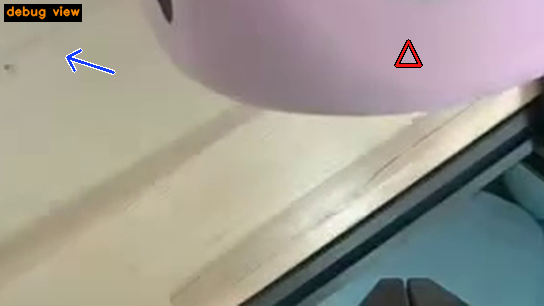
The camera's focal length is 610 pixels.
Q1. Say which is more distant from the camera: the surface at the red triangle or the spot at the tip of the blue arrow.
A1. the spot at the tip of the blue arrow

